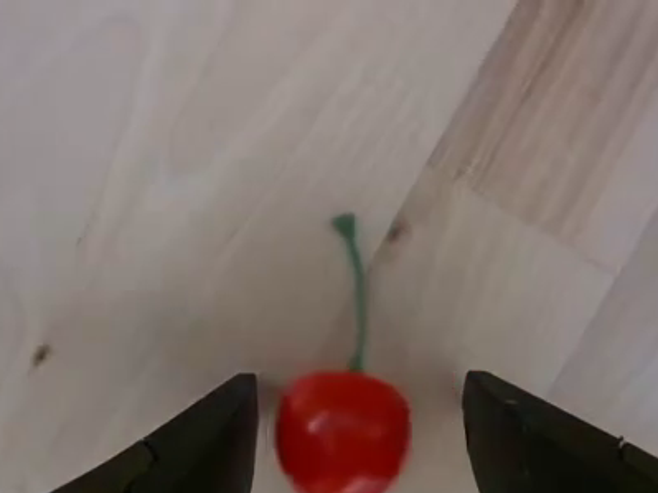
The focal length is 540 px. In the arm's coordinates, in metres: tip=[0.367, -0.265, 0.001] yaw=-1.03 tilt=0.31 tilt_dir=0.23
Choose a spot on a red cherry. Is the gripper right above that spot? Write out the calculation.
Red cherry: at (340, 437)
Spot straight below the gripper: (347, 395)
Error right in the image ~ -0.004 m
Error up in the image ~ -0.005 m
Image right, in the arm's axes = (cos(yaw), sin(yaw)) = (cos(-1.03), sin(-1.03)) = (0.515, -0.857)
Image up, in the arm's axes = (-sin(yaw), cos(yaw)) = (0.857, 0.515)
Move = error right * image right + error up * image up = -0.004 * (0.515, -0.857) + (-0.005) * (0.857, 0.515) = (-0.006, 0.001) m
New position = tip + move = (0.367, -0.265) + (-0.006, 0.001) = (0.361, -0.264) m
Distance to move = sqrt((-0.006)**2 + 0.001**2) = 0.006 m
Lined up (within 0.02 m)? 0.006 < 0.02, so yes
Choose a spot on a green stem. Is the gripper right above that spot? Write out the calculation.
Green stem: at (361, 299)
Spot straight below the gripper: (347, 395)
Error right in the image ~ 0.003 m
Error up in the image ~ 0.019 m
Image right, in the arm's axes = (cos(yaw), sin(yaw)) = (cos(-1.03), sin(-1.03)) = (0.515, -0.857)
Image up, in the arm's axes = (-sin(yaw), cos(yaw)) = (0.857, 0.515)
Move = error right * image right + error up * image up = 0.003 * (0.515, -0.857) + 0.019 * (0.857, 0.515) = (0.018, 0.007) m
New position = tip + move = (0.367, -0.265) + (0.018, 0.007) = (0.385, -0.258) m
Distance to move = sqrt(0.018**2 + 0.007**2) = 0.019 m
Lined up (within 0.02 m)? 0.019 < 0.02, so yes
